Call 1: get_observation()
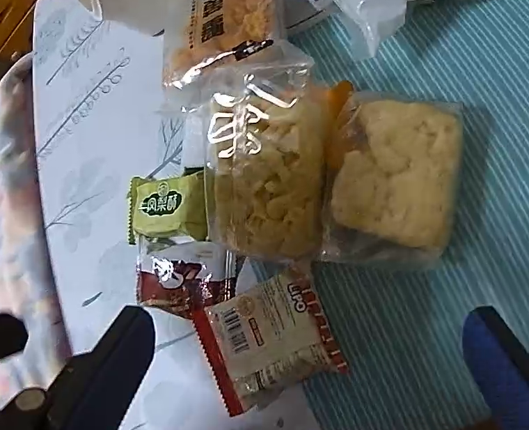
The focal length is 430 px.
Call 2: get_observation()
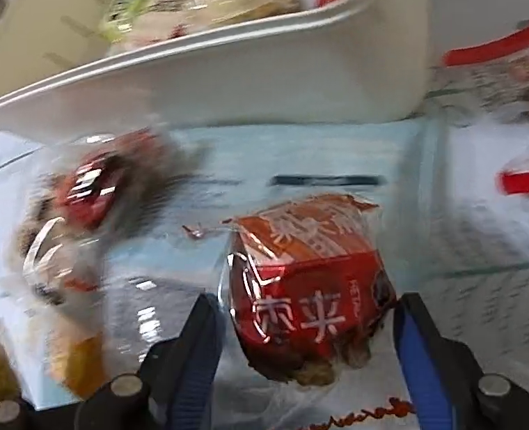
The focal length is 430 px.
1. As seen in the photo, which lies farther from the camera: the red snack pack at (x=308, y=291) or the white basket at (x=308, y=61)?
the white basket
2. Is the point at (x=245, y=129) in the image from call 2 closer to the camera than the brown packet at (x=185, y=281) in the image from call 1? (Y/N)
Y
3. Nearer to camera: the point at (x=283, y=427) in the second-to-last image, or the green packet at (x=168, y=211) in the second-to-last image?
the point at (x=283, y=427) in the second-to-last image
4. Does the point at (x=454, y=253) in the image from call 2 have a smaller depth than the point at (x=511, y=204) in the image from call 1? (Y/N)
Y
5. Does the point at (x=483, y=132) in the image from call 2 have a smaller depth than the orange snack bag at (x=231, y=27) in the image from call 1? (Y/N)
Y
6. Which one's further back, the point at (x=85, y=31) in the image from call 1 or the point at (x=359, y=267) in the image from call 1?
the point at (x=85, y=31) in the image from call 1
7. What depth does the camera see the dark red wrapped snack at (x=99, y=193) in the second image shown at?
6.6 inches
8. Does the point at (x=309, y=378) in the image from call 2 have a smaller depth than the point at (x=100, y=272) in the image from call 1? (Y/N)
Y
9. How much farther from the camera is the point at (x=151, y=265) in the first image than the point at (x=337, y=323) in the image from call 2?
7.1 inches
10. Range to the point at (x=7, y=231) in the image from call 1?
24.3 inches
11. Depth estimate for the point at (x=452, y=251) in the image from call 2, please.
6.0 inches
